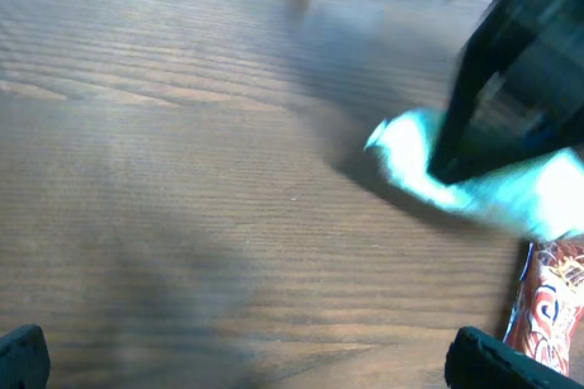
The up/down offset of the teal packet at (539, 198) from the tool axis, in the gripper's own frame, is 2.5 centimetres down.
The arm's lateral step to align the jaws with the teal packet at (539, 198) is 16.6 centimetres right.
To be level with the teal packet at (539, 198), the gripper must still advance 13.7 centimetres.
